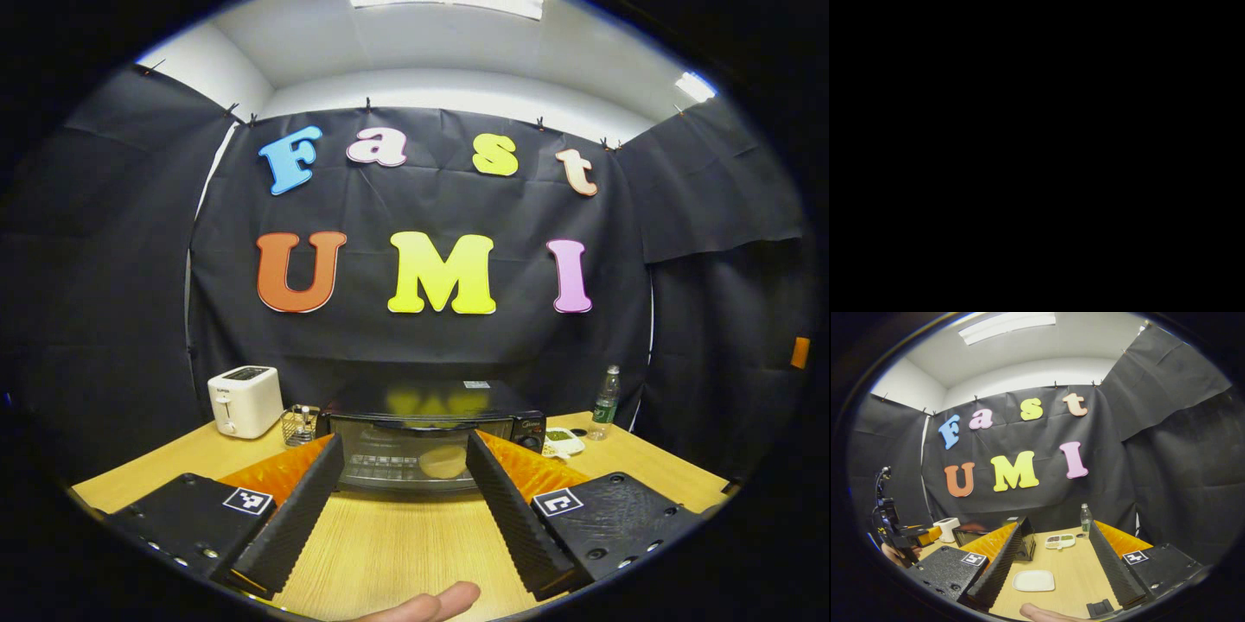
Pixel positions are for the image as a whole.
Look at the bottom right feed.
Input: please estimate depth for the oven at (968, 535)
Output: 48.2 cm
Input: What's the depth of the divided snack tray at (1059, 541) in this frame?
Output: 60.7 cm
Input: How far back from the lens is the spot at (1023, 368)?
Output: 159.2 cm
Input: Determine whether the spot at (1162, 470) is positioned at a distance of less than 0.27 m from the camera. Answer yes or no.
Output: no
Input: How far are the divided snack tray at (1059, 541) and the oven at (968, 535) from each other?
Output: 44.6 cm
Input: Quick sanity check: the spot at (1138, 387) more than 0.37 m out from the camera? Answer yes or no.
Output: yes
